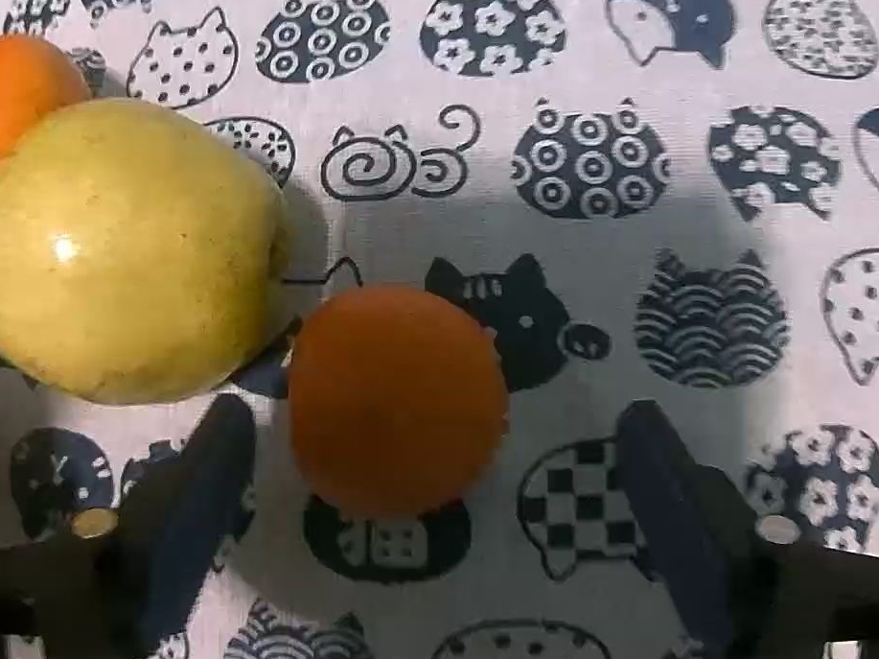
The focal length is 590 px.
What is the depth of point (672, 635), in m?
0.11
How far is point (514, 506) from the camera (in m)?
0.12
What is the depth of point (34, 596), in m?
0.06
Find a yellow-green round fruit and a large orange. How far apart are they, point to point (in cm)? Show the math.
Yellow-green round fruit: at (117, 247), depth ~ 9.6 cm
Large orange: at (399, 399), depth ~ 10.1 cm
Gap across the image ~ 5.7 cm
Depth gap = 10.1 - 9.6 = 0.5 cm
Distance = sqrt(gap across the image**2 + depth gap**2) = sqrt(5.7**2 + 0.5**2) = 5.7 cm
